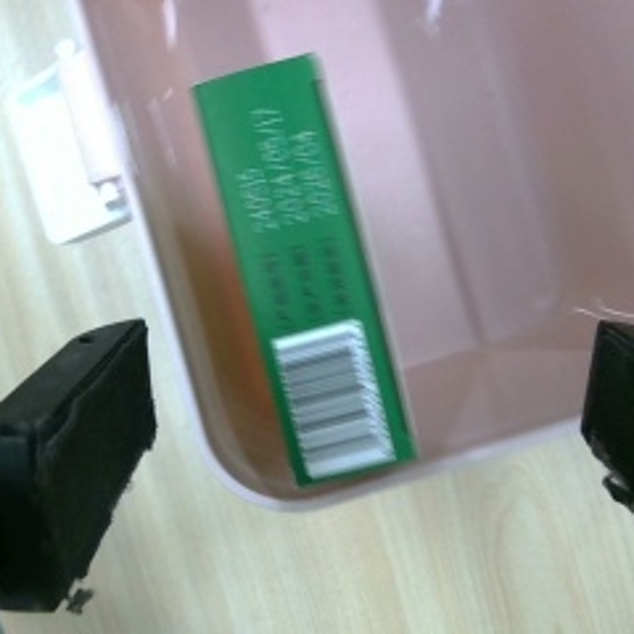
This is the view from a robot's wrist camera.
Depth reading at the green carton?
125 millimeters
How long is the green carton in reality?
92 millimeters
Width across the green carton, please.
27 millimeters
